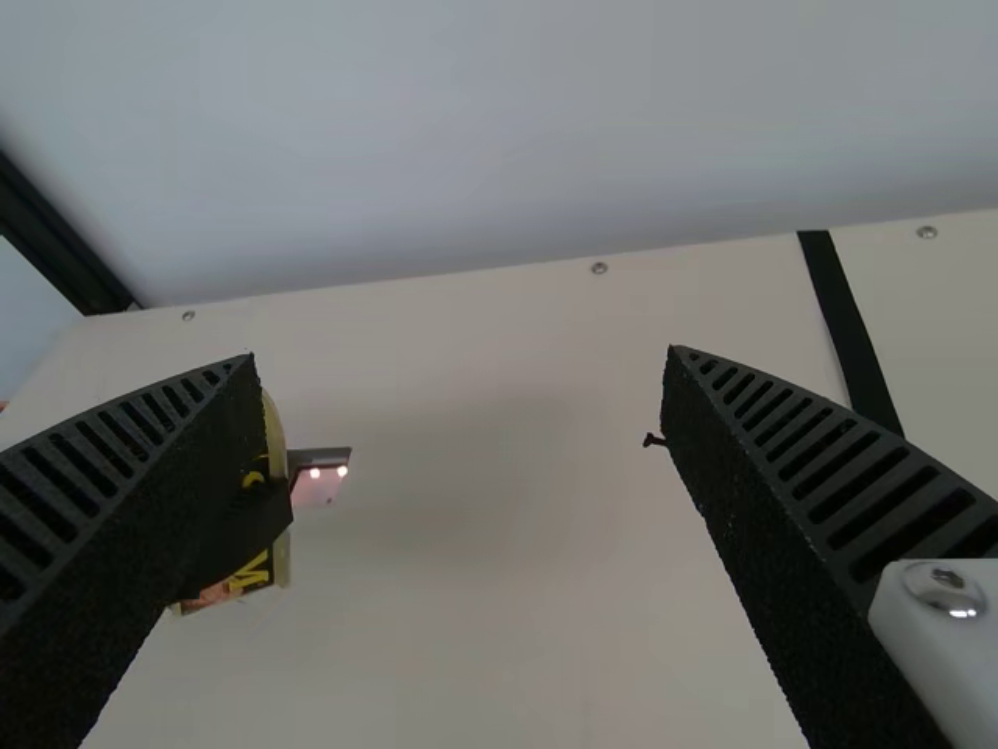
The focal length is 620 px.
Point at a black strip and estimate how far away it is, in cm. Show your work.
Location: (33, 225)
Opposite edges: (30, 261), (69, 225)
Size in pixels = √((69 − 30)² + (261 − 225)²) = 53 px
Actual size ≈ 5.7 cm
Distance from the camera = focal length × actual size ÷ size in pixels = 620 × 5.7 ÷ 53 = 66.7 cm
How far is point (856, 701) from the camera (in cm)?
6.4
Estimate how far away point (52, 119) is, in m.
0.56
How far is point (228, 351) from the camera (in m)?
0.60
